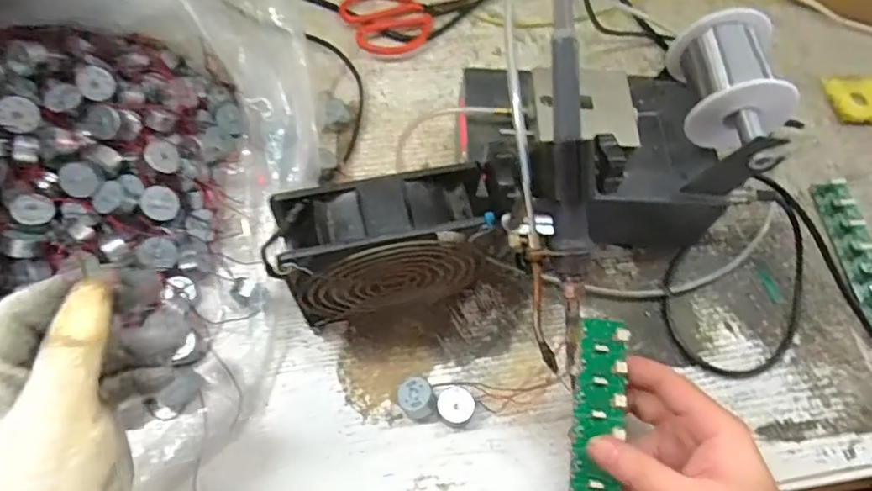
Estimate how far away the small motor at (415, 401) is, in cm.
35.9
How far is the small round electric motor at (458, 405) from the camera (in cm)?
36.1
